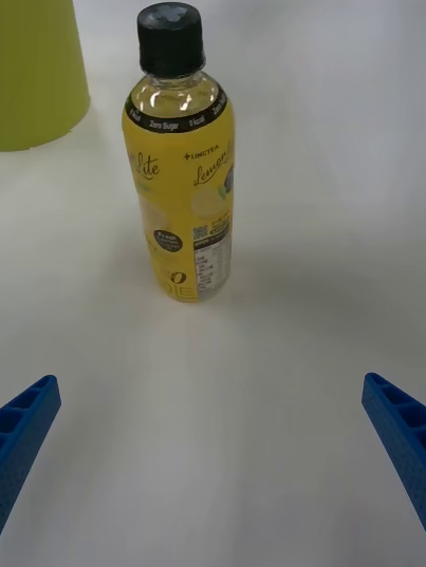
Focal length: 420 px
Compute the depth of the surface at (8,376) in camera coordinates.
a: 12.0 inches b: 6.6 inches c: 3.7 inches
a
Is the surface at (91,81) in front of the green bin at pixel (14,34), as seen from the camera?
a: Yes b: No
b
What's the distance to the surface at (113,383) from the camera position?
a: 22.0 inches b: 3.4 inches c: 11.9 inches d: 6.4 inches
c
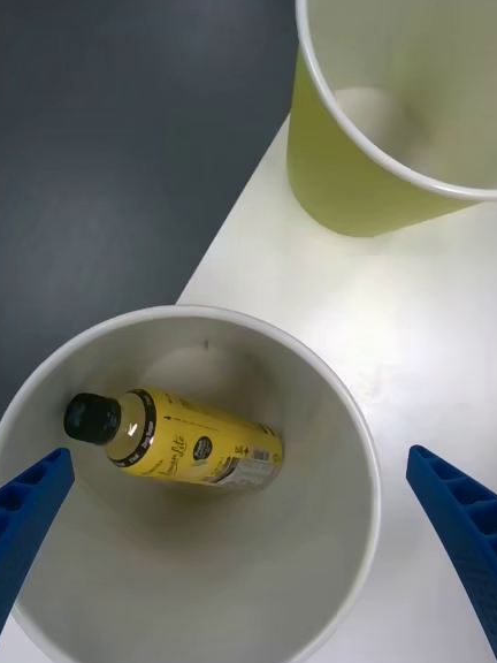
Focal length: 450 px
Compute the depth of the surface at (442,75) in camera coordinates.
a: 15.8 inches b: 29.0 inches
a
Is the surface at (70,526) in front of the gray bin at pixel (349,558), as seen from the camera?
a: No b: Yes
a
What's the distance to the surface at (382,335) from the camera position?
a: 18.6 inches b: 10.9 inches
a
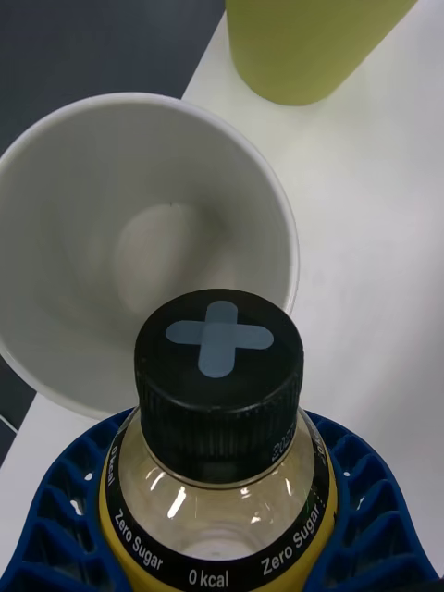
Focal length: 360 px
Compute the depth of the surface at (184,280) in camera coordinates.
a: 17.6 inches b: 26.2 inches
a
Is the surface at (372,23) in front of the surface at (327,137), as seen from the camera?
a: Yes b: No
a
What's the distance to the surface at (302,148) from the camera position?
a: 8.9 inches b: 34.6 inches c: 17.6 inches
c
